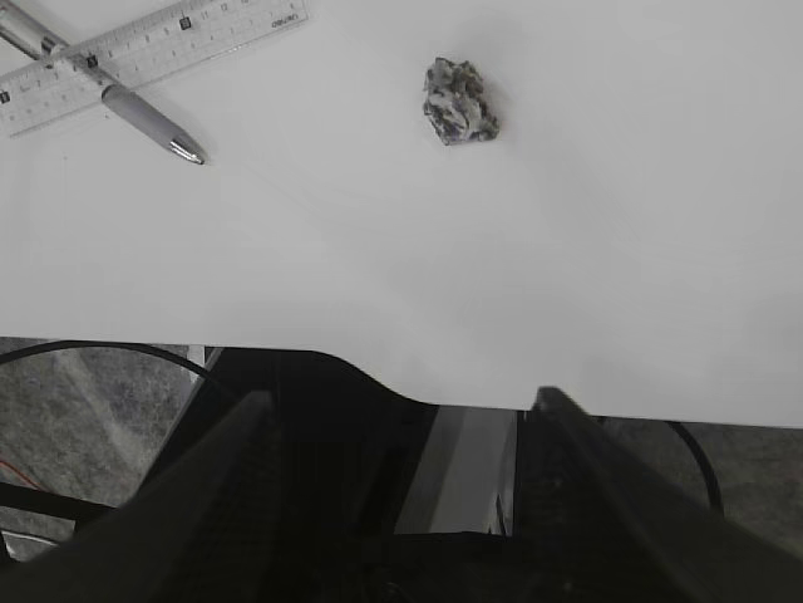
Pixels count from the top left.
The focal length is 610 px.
To guide a person at the camera from the grey-grip pen @ (23,32) to the ruler @ (191,32), do I say go right or left?
right
Going to the grey-grip pen @ (23,32) after the ruler @ (191,32), would the gripper head left or right?
left
